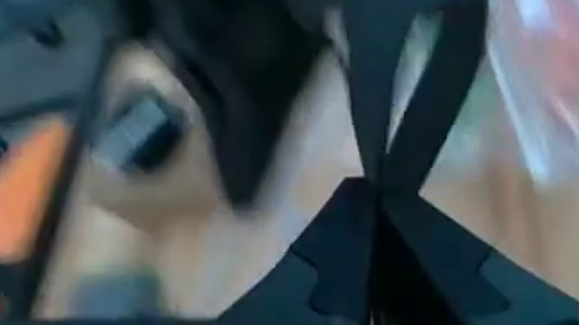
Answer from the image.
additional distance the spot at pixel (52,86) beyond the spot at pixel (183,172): 196.5 cm
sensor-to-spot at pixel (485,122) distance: 36.4 cm
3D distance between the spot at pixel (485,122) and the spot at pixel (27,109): 238.3 cm
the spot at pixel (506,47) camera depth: 37.0 cm
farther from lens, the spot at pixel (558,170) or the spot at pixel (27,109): the spot at pixel (27,109)
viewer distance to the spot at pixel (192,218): 47.5 cm
